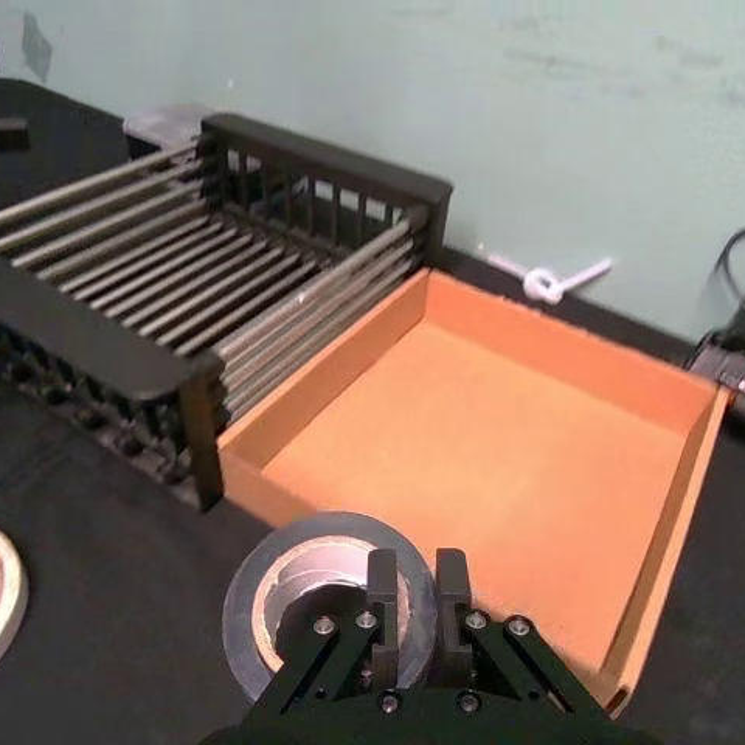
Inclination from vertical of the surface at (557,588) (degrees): 89 degrees
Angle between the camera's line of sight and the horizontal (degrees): 40 degrees
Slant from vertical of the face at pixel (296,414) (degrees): 1 degree
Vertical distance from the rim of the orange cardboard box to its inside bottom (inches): 1.5 in
